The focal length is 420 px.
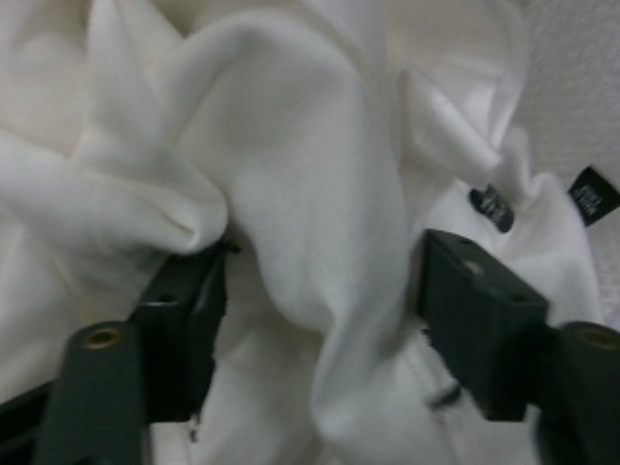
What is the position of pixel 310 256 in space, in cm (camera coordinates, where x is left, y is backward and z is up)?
(0.0, -8.8, -0.5)

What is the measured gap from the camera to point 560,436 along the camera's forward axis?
0.065 m

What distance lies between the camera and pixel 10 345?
0.288 ft

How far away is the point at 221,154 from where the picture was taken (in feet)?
0.298

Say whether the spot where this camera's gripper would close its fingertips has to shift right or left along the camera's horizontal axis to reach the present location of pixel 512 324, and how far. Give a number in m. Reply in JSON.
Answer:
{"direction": "right", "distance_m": 0.030}

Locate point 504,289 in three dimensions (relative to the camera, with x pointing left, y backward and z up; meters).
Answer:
(-0.034, -0.075, -0.010)

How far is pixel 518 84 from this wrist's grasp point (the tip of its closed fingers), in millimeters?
70

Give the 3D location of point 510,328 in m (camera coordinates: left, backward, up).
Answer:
(-0.034, -0.072, -0.016)

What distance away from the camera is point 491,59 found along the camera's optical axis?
0.113 meters

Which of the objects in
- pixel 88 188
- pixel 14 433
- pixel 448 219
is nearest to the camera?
pixel 14 433

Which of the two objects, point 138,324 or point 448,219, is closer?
point 138,324

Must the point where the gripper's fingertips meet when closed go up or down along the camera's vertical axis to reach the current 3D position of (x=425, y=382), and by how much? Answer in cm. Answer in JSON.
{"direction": "down", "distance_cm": 2.6}

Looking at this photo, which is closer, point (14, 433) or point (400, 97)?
point (14, 433)

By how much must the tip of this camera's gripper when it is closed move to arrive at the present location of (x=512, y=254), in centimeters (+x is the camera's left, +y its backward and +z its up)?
(-5.0, -0.1, 0.2)

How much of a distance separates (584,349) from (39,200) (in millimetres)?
101

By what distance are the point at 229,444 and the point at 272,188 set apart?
0.190 feet

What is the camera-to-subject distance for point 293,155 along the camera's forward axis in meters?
0.088

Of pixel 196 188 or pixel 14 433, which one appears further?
pixel 196 188

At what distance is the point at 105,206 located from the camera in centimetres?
8.3

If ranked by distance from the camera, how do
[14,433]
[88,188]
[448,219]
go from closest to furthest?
[14,433], [88,188], [448,219]

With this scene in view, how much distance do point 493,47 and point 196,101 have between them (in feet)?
0.260

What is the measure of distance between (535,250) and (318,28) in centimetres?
7.8

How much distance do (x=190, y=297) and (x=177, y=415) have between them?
0.021 m

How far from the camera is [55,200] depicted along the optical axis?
0.082m

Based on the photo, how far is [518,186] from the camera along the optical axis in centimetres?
12.0

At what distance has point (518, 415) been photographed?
7.5 cm
